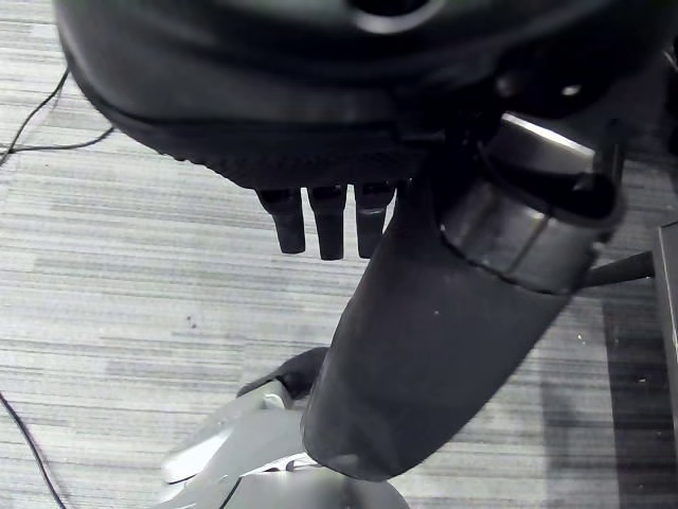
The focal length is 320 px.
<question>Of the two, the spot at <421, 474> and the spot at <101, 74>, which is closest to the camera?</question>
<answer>spot at <101, 74></answer>
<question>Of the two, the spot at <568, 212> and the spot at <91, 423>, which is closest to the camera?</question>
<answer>spot at <568, 212></answer>
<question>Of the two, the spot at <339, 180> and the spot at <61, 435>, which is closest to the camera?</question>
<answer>spot at <339, 180></answer>
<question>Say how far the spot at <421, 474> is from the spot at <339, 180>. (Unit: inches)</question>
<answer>25.5</answer>
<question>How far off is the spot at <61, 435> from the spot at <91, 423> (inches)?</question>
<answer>1.9</answer>
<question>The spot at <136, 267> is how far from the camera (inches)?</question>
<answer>22.9</answer>
